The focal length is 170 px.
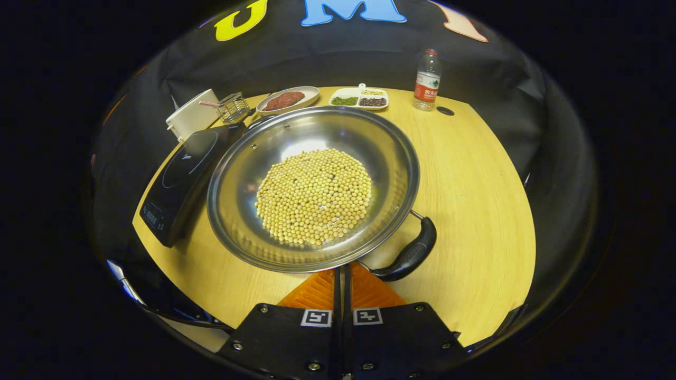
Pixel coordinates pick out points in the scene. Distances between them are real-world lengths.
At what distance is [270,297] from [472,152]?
17.81 inches

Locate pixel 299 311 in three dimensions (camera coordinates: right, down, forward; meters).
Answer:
(-0.020, 0.067, 0.064)

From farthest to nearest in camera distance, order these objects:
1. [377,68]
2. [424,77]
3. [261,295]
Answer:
[377,68], [424,77], [261,295]

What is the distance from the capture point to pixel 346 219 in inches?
7.75

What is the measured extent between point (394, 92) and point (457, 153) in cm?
34.9

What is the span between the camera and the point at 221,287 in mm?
168

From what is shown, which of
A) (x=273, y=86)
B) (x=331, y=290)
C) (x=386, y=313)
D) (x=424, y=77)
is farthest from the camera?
(x=273, y=86)

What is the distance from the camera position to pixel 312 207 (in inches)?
8.34

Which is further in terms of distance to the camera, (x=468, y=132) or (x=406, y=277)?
(x=468, y=132)

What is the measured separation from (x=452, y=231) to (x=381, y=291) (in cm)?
16.0

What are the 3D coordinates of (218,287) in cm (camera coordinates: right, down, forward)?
(-18.0, 15.9, 16.9)

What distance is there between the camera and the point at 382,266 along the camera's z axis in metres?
0.175

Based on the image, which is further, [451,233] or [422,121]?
[422,121]

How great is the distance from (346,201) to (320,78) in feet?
1.882

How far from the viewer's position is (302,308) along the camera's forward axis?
0.067 metres

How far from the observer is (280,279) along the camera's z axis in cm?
17.6

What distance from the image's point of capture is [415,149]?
28.4cm

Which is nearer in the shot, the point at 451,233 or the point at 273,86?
the point at 451,233

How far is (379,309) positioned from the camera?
0.066m

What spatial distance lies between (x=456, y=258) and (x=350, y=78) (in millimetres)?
645

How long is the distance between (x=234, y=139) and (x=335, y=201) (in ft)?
0.977

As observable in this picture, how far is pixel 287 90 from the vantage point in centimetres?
48.5

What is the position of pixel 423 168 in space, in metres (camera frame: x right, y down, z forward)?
(0.141, -0.048, 0.256)
